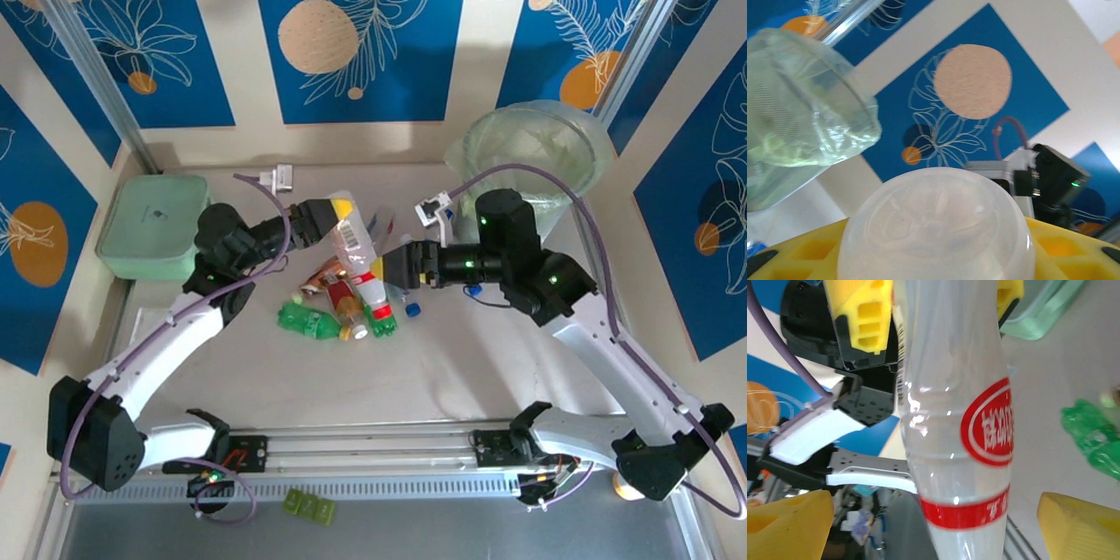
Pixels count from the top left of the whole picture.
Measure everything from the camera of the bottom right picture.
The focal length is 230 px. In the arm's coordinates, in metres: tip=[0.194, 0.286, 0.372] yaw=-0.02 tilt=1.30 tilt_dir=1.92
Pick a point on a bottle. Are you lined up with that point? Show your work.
Bottle: pixel (951, 425)
Spot straight below the gripper: (935, 501)
Error right in the image ≈ 0.024 m
Error up in the image ≈ 0.019 m
Image right, in the arm's axes = (cos(yaw), sin(yaw)) = (cos(-0.02), sin(-0.02)) = (1.000, -0.020)
Image up, in the arm's axes = (-sin(yaw), cos(yaw)) = (0.020, 1.000)
Move = error right × image right + error up × image up = 0.024 × (1.000, -0.020) + 0.019 × (0.020, 1.000) = (0.024, 0.019) m
Target = tip + move = (0.194, 0.286) + (0.024, 0.019) = (0.218, 0.305) m
Length of the move = √(0.024² + 0.019²) = 0.031 m
Lined up (within 0.02 m)? 0.031 ≥ 0.02, so no
